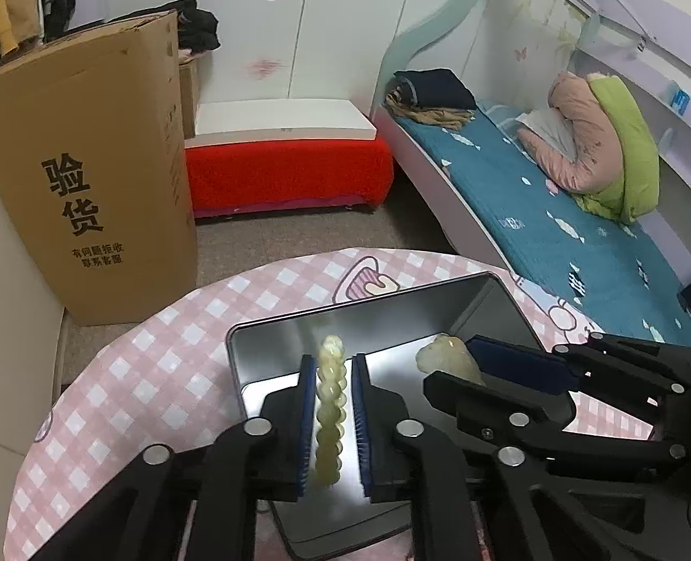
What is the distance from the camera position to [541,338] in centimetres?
23.9

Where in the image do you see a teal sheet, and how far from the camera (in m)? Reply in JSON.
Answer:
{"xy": [538, 206], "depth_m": 0.972}

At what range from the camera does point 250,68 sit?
3.532 ft

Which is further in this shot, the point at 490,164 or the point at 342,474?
the point at 490,164

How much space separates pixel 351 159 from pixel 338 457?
1.15 metres

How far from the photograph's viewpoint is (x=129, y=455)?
135 mm

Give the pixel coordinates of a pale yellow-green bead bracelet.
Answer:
[330,408]

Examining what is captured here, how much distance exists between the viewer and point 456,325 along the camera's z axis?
209 millimetres

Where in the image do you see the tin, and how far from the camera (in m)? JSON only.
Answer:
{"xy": [249, 351], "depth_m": 0.142}

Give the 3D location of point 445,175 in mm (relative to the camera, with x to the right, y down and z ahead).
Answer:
(324, -336, 995)

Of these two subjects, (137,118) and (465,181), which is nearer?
(137,118)

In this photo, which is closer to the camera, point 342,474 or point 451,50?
point 342,474

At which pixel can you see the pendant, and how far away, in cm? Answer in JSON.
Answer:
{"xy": [447, 359], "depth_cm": 14.3}

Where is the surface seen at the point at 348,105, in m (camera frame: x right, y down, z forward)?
(0.019, -0.746, 1.273)

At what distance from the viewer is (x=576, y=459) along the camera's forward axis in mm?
68

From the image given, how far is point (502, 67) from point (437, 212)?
1026 mm

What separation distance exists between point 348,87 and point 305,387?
1.46m

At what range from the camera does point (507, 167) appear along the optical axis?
1098mm

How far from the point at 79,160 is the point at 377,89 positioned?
4.012 feet

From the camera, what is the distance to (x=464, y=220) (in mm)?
936

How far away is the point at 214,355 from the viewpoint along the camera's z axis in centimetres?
18.6
